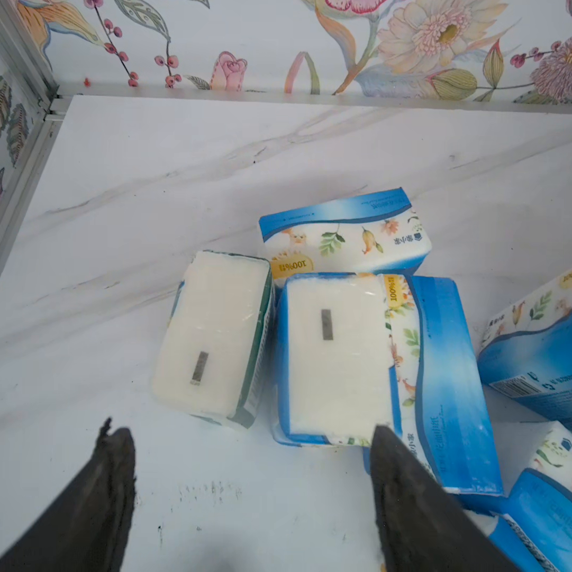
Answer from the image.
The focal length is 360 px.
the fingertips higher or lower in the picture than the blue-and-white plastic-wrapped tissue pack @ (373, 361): lower
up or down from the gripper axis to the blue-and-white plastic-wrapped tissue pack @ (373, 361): down
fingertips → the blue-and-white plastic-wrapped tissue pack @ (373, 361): 0.13m
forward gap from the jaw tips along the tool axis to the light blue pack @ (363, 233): 0.20m
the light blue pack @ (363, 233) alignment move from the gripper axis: right 0.09m / down 0.03m
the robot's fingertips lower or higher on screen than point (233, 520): higher
